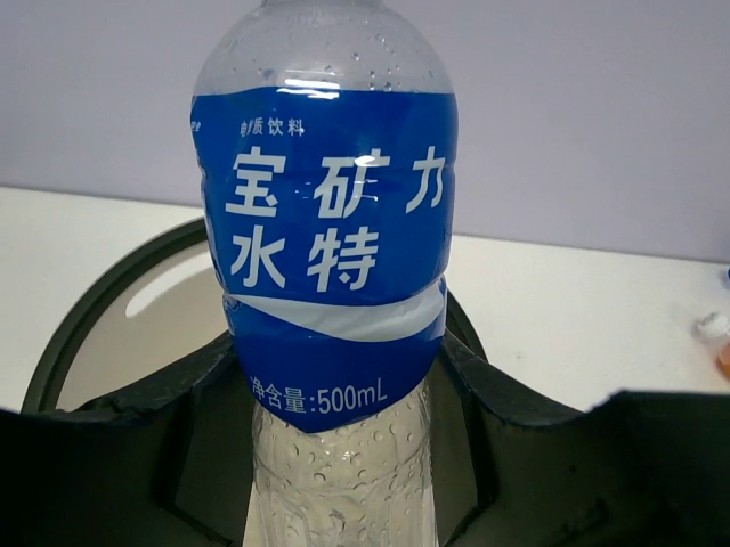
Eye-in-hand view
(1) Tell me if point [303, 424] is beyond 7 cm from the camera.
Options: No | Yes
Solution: Yes
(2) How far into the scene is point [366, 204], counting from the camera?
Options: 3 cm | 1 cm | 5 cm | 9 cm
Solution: 9 cm
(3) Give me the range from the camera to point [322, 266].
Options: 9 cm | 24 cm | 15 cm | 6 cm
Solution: 9 cm
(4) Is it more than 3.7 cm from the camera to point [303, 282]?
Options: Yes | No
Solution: Yes
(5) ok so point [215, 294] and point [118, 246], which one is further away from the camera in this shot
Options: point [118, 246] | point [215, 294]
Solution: point [118, 246]
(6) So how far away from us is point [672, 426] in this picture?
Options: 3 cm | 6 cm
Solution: 3 cm
